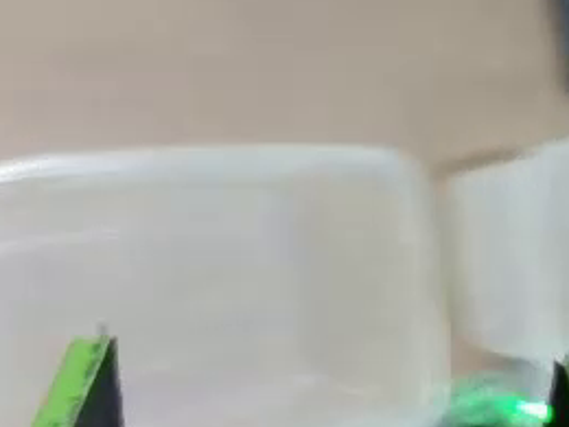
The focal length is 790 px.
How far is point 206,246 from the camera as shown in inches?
21.98

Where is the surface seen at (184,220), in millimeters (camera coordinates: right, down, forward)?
(-69, 5, 547)

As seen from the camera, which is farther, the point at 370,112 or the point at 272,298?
the point at 370,112

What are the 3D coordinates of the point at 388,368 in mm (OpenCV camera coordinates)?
(89, 134, 671)

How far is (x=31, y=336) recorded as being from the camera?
47.3 centimetres

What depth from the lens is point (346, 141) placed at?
0.649 metres

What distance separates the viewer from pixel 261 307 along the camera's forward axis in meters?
0.587

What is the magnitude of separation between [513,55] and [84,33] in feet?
1.623

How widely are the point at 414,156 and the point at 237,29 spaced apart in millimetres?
214

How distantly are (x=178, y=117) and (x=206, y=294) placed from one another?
0.413 feet

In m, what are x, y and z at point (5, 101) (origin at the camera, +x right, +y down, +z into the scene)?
(-0.172, -0.067, 0.465)

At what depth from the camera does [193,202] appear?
0.552 metres

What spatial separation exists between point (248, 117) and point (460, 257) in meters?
0.275

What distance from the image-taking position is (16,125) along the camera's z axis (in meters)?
0.470

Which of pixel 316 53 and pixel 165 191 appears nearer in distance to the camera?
pixel 165 191

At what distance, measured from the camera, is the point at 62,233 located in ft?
1.599

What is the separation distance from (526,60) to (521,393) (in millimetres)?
460

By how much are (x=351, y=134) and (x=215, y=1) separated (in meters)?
0.164

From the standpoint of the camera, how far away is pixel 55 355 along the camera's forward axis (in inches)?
19.00

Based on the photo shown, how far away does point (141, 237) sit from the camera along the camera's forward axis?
0.525 metres
